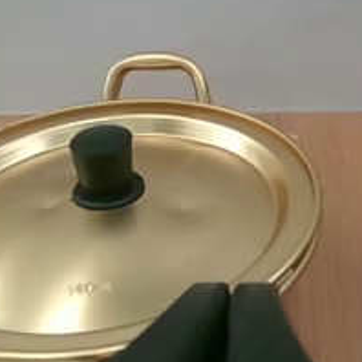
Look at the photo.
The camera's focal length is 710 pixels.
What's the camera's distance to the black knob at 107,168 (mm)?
267 mm.
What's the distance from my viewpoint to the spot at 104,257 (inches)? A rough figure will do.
10 in.
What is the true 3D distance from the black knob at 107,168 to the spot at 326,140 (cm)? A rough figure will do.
23 cm.
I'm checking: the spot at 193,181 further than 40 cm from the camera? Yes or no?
No.
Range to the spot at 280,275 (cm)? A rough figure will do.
23 cm.
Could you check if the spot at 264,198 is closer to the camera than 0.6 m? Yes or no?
Yes.
